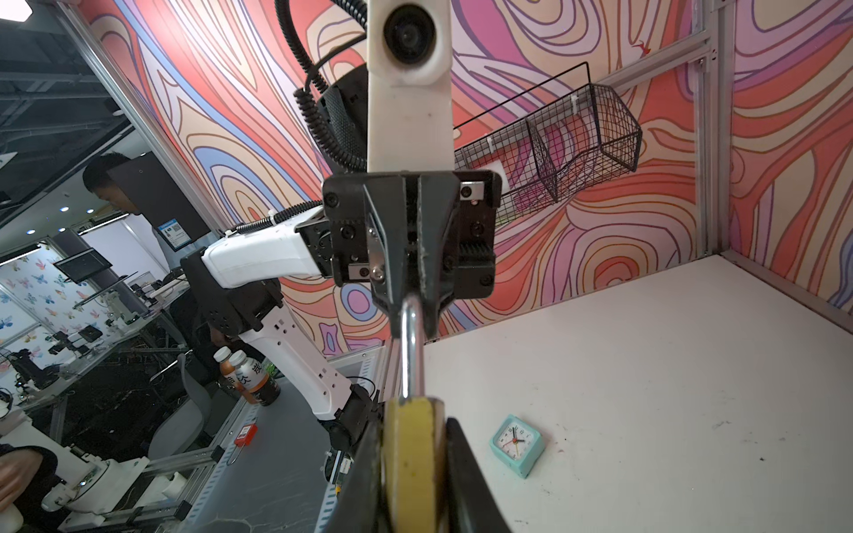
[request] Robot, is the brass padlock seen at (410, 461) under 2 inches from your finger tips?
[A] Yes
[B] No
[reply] A
